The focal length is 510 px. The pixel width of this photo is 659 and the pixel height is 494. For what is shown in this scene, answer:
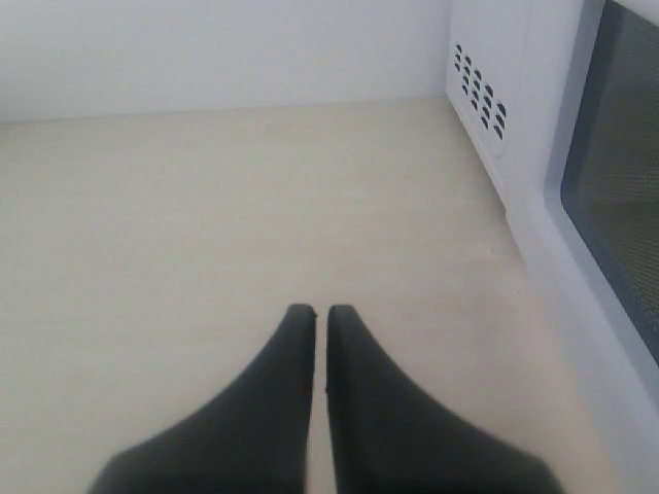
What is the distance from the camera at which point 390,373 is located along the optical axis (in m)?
0.085

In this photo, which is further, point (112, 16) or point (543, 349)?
point (112, 16)

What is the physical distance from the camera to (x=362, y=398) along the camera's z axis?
0.246ft

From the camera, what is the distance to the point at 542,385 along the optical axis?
291 mm

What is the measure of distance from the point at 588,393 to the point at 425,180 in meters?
0.242

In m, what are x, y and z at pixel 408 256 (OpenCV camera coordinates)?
(0.061, 0.025, 0.384)

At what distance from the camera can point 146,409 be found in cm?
29.7

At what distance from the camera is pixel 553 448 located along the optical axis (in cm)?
26.2

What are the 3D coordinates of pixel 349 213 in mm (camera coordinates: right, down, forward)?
(19, -9, 435)

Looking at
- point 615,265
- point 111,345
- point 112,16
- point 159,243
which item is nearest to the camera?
point 615,265

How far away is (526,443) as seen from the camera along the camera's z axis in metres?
0.265

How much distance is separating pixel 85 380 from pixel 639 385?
30.0 cm

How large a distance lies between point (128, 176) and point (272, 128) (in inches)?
6.44

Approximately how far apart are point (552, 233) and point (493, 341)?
0.077 m

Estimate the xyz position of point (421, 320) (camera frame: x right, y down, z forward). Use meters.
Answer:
(0.062, 0.064, 0.334)

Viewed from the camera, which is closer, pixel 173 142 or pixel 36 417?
pixel 36 417

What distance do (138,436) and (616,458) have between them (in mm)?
243

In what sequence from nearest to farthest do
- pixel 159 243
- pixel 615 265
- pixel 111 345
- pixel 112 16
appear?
pixel 615 265 < pixel 111 345 < pixel 159 243 < pixel 112 16

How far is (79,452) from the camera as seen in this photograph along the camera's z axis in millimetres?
277

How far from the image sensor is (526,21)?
33.4 cm

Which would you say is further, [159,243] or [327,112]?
[327,112]

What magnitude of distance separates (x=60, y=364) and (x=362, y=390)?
12.26 inches

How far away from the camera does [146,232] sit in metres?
0.433
